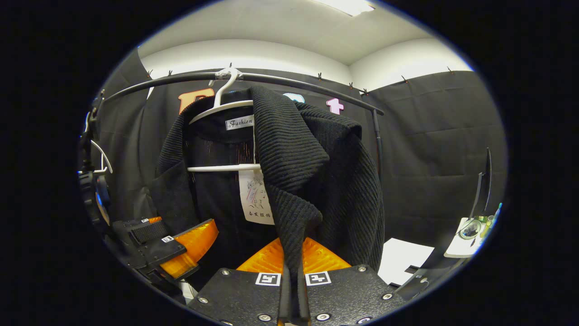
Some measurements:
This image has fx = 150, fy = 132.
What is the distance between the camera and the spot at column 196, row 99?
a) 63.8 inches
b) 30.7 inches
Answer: b
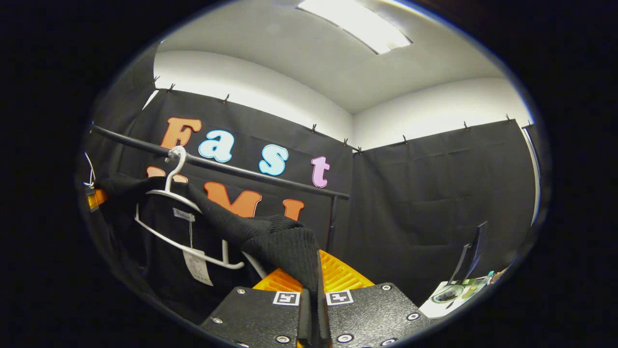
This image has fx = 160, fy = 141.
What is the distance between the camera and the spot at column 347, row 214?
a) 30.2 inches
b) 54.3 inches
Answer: b
